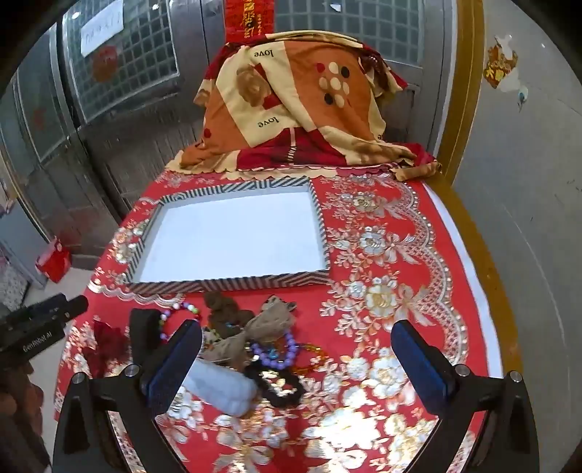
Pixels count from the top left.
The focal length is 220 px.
> For my depth test, please say which of the spot at pixel (298, 442) and the spot at pixel (221, 287) is the farther object.
the spot at pixel (221, 287)
> Give the depth of the spot at pixel (229, 238) relative to the camera.
37.7 centimeters
> What is the depth separation between the spot at pixel (448, 296) and the spot at pixel (178, 205), the farther of the two?
15.7 centimeters
> Work out how far the spot at pixel (263, 173) is from the camera's viewpoint.
50.3 centimeters
> Would you say the spot at pixel (326, 416) sits under 39 centimeters away from the camera? True or false?
true
